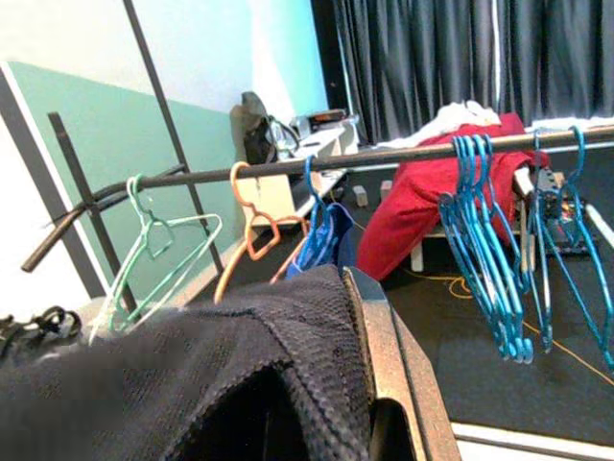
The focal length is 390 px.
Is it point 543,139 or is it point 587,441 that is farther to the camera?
point 587,441

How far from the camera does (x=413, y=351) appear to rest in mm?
76

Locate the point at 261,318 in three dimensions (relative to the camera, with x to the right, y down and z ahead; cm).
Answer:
(-0.8, 1.8, 7.4)

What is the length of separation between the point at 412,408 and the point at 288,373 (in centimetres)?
2.2

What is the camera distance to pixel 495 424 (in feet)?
3.33

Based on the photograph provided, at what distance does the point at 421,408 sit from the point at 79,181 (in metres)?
0.79

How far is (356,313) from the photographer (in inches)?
3.25

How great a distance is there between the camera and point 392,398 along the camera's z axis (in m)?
0.07

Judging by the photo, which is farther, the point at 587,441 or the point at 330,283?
the point at 587,441

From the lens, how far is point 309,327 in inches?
2.87

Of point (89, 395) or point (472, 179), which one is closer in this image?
point (89, 395)

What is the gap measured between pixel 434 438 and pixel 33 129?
1581 mm

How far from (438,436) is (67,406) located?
73 mm

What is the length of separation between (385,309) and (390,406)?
2.2 cm

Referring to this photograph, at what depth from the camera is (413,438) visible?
6.3 cm

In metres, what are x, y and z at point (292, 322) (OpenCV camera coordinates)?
(-0.002, 0.018, 0.073)

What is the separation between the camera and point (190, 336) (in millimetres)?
82

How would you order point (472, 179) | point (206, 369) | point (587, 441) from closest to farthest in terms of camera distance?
point (206, 369) < point (472, 179) < point (587, 441)

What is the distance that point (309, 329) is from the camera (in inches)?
2.85

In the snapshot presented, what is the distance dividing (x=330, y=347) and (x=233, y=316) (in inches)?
0.85

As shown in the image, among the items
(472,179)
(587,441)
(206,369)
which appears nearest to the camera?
(206,369)

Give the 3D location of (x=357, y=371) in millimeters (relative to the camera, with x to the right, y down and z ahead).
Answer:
(9, 26, 71)

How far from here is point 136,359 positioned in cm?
8.4
